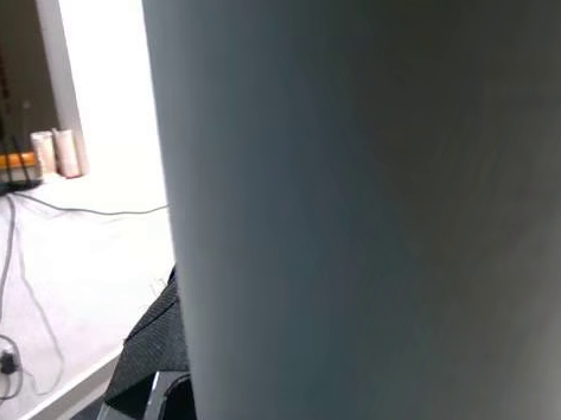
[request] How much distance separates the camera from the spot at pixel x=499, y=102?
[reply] 1.7 inches or so.
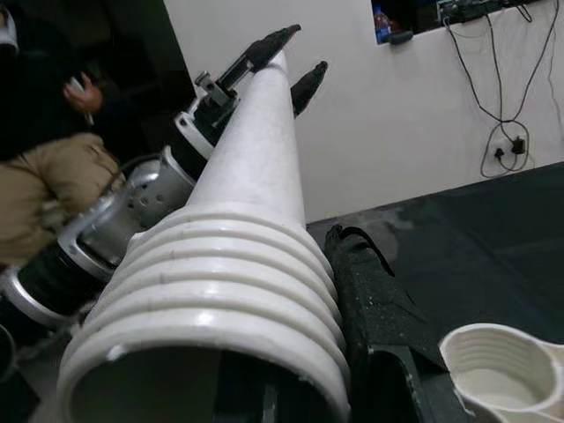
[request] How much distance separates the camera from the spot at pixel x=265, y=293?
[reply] 2.5 inches or so.
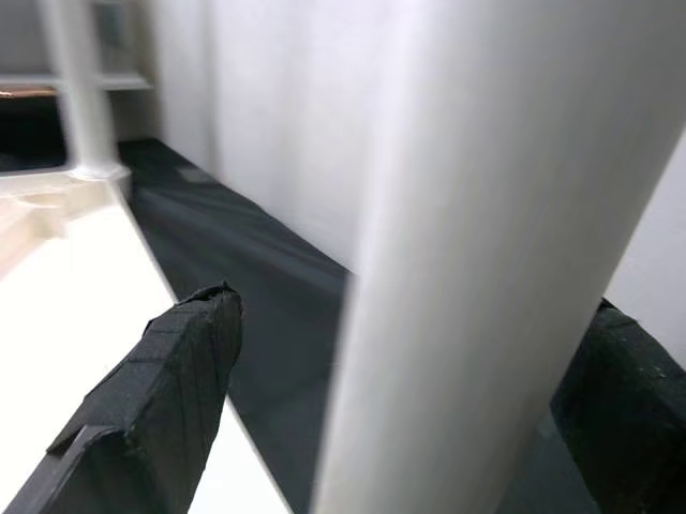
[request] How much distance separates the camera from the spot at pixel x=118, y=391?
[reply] 2.4 inches or so.
